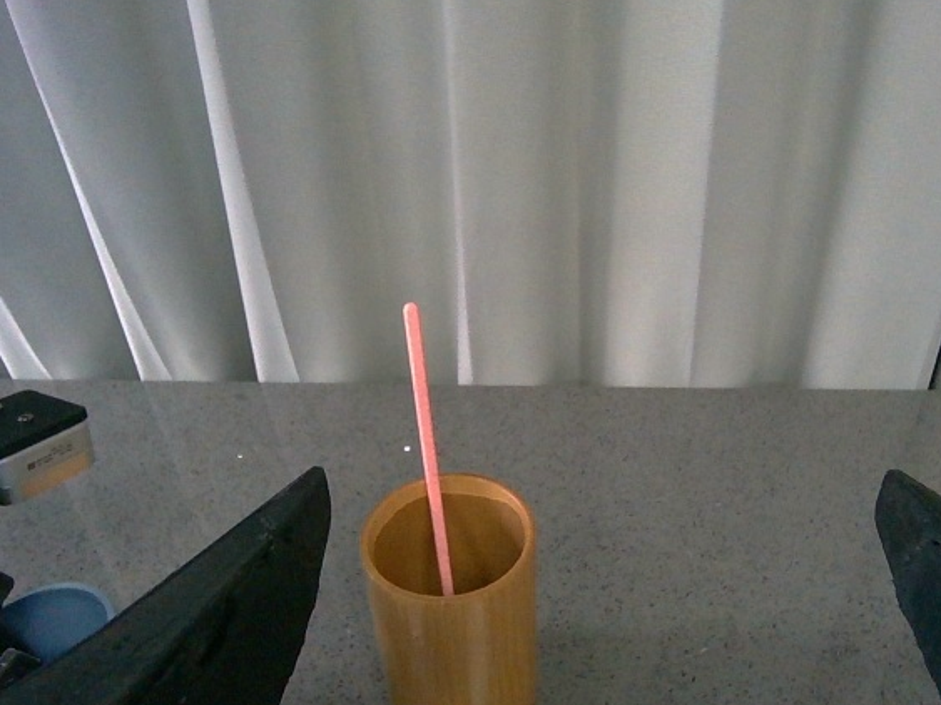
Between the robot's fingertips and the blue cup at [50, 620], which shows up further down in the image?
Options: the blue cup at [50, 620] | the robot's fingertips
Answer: the blue cup at [50, 620]
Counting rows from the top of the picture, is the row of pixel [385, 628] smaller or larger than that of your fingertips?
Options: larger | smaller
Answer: larger
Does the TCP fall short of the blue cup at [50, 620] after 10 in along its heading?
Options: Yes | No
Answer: No
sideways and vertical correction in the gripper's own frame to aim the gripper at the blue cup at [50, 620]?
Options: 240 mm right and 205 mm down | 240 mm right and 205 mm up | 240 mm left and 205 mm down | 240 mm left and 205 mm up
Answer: 240 mm left and 205 mm down
